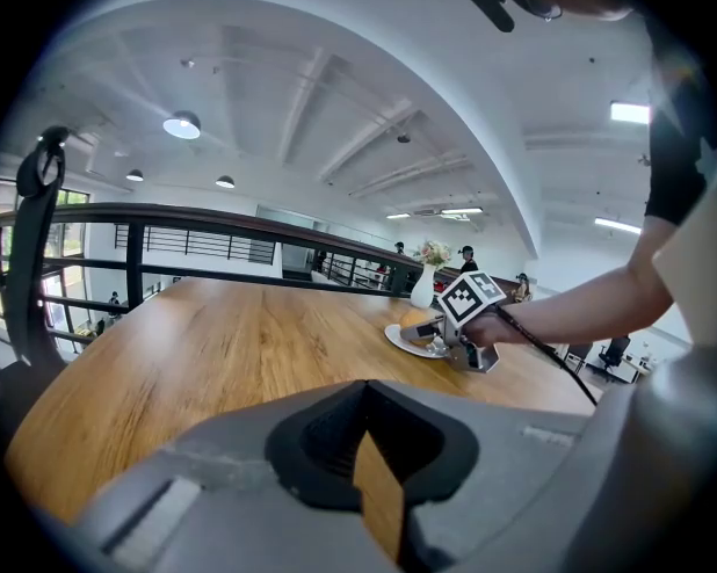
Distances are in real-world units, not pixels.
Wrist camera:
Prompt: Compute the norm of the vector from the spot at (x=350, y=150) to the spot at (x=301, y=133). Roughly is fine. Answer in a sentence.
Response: From the spot at (x=350, y=150) to the spot at (x=301, y=133) it is 1.3 m.

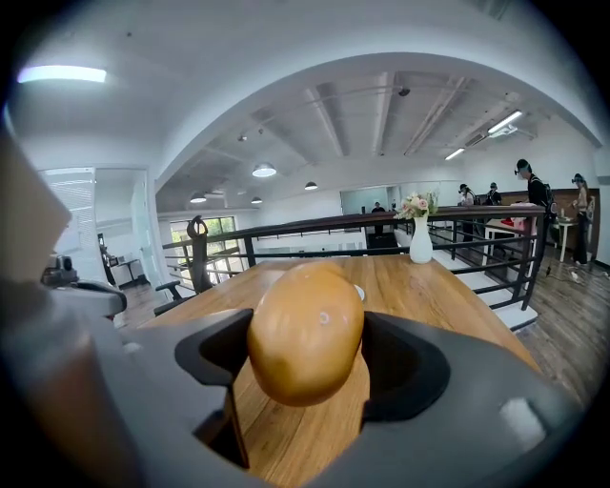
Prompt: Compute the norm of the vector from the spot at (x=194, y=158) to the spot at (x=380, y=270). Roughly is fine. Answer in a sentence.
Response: From the spot at (x=194, y=158) to the spot at (x=380, y=270) it is 5.5 m.

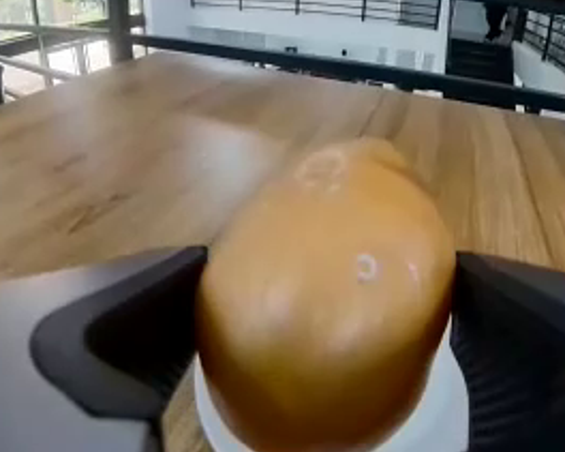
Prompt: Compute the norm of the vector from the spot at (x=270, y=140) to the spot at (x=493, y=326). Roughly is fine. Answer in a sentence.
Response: From the spot at (x=270, y=140) to the spot at (x=493, y=326) it is 0.3 m.

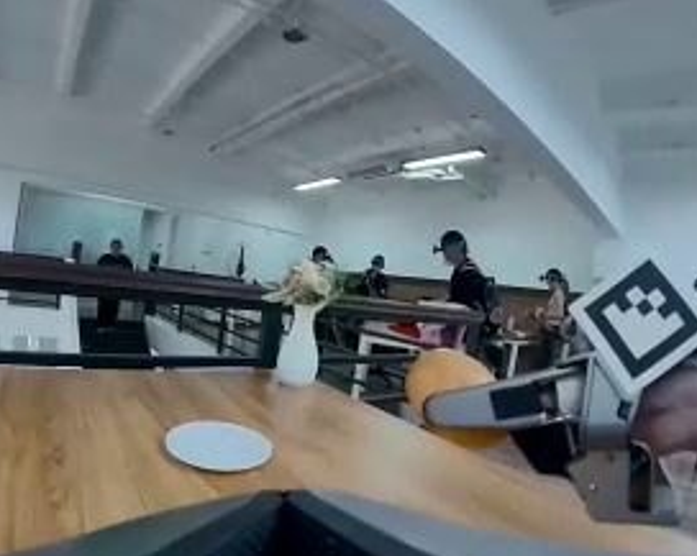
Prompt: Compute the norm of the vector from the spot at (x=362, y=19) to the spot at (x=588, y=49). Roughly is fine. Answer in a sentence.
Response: From the spot at (x=362, y=19) to the spot at (x=588, y=49) it is 2.8 m.

